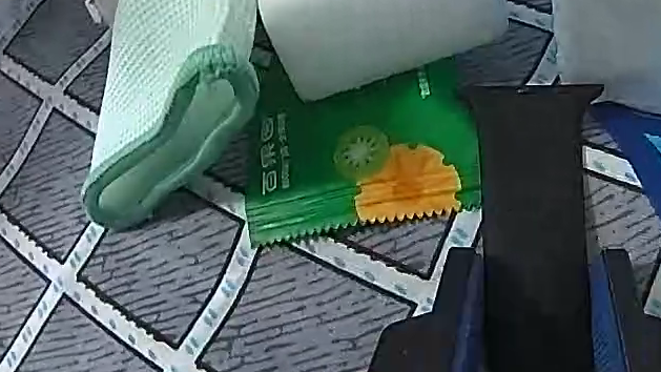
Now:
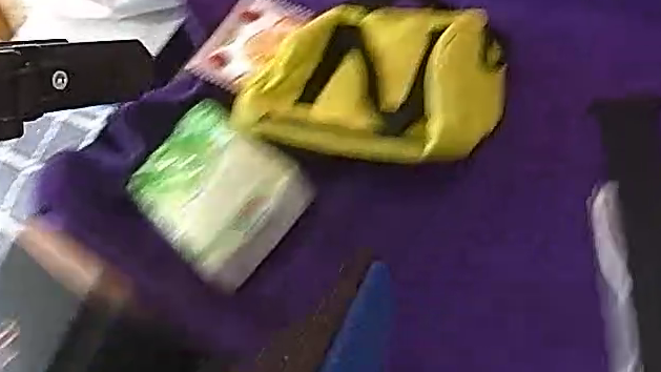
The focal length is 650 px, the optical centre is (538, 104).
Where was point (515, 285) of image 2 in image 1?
out of view
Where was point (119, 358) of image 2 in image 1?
out of view
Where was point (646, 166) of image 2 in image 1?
out of view
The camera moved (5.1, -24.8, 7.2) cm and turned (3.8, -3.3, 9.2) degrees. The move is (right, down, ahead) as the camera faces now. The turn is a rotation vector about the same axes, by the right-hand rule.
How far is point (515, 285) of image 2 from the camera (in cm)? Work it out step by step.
In image 1: out of view, so can't triangulate
Estimated depth ~ 22.1 cm
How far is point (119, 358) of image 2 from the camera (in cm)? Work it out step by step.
In image 1: out of view, so can't triangulate
Estimated depth ~ 17.8 cm
